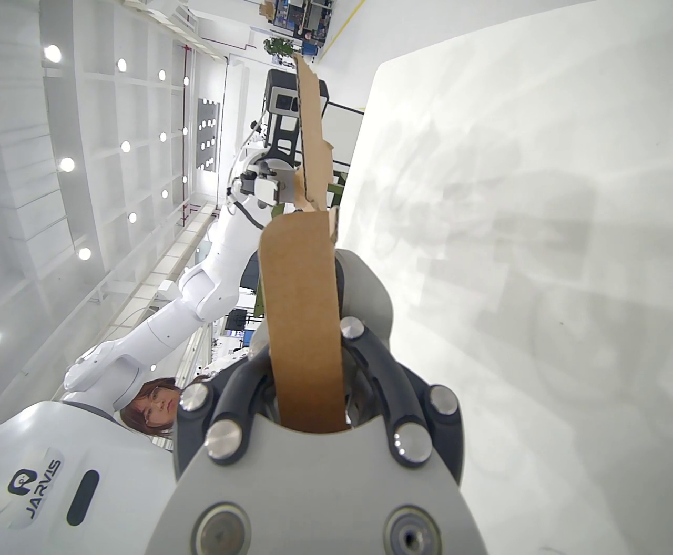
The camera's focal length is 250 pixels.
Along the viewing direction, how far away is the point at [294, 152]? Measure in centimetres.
34.4 centimetres
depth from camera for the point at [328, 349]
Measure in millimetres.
82 millimetres
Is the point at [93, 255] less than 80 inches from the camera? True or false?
false
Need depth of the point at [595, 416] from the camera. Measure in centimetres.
12.3 centimetres
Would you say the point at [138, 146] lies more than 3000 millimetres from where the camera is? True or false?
true
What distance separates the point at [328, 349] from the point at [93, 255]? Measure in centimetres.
593.9 centimetres
